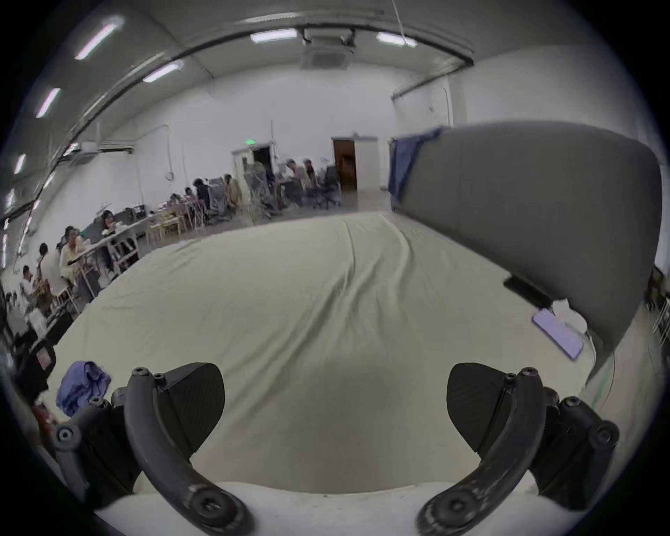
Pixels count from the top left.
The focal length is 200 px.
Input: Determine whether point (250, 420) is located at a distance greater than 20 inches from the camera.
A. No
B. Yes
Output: A
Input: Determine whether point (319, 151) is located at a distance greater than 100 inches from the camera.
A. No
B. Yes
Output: B
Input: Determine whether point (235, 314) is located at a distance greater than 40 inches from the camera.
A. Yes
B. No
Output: B
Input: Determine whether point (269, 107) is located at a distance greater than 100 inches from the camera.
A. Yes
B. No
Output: A
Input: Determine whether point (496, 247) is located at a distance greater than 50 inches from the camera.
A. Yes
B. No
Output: B
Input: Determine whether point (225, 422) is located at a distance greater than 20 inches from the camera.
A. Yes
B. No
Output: B
